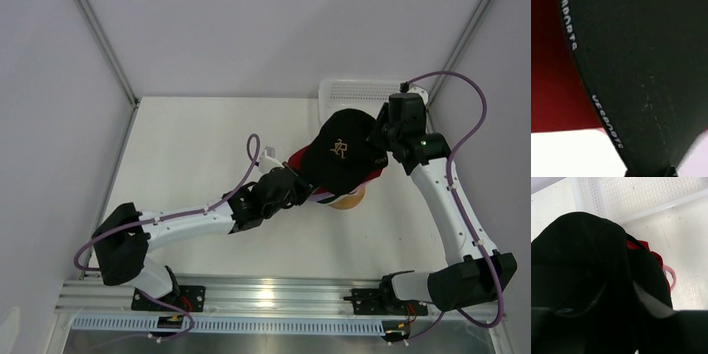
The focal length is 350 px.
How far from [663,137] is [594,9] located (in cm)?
5.4

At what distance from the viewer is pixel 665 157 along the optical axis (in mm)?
136

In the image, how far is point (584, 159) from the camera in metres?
0.455

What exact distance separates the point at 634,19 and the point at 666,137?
0.154 ft

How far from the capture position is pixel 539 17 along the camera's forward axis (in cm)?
14.3

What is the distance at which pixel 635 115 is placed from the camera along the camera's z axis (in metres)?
0.126

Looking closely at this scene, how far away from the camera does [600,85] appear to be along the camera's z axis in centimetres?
11.7

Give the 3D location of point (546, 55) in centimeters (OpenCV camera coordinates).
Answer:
(-3.0, -1.3, 15.0)

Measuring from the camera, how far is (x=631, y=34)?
0.127 meters

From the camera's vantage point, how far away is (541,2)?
0.141 meters

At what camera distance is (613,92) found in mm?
120

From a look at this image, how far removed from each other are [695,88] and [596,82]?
2.20 inches

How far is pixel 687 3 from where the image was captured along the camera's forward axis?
0.143 m

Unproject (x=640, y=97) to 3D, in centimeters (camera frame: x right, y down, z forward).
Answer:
(0.8, 0.3, 12.9)

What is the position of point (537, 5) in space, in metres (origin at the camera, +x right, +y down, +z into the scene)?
(-0.030, -0.031, 0.141)

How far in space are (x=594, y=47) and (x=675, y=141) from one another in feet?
0.174
